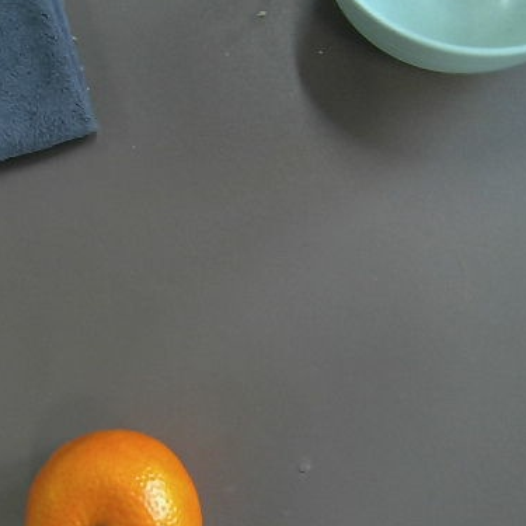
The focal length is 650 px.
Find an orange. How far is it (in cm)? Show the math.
Pixel: (114, 522)
Edges: (25, 523), (201, 523)
Size in the image = 201 − 25 = 176 px
Physical size ≈ 6.9 cm
Depth = focal length × physical size ÷ size in the image = 650 × 6.9 ÷ 176 = 25.5 cm
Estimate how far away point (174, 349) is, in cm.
30.5
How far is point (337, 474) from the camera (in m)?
0.289
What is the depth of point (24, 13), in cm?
32.6
